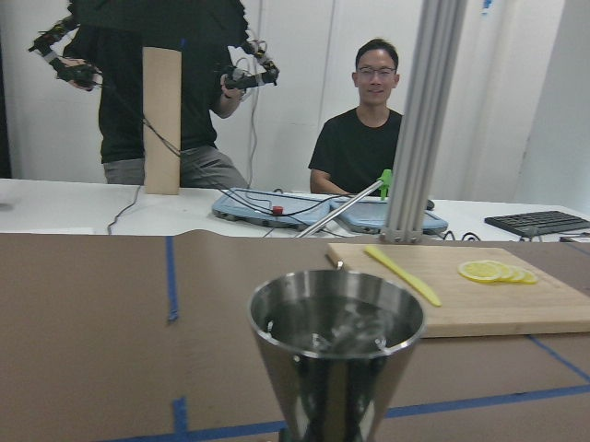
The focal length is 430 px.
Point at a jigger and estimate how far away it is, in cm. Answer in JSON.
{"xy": [336, 331], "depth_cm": 13.4}
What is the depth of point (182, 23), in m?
1.106
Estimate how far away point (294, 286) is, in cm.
13.4
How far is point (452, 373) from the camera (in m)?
0.417
